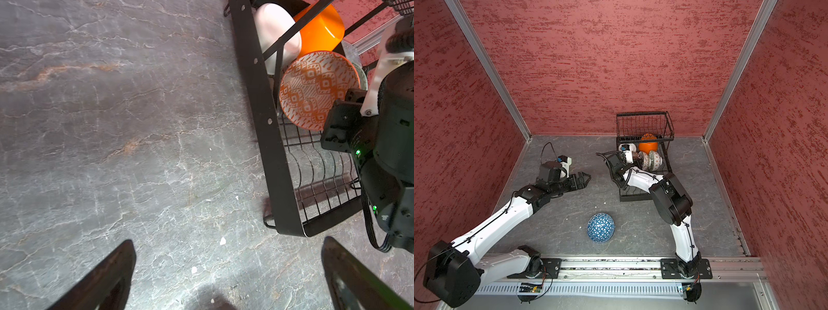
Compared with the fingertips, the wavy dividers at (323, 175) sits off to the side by 8.1 in right.
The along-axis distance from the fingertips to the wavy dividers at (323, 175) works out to 10.9 in.
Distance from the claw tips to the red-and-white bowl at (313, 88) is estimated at 12.6 in.
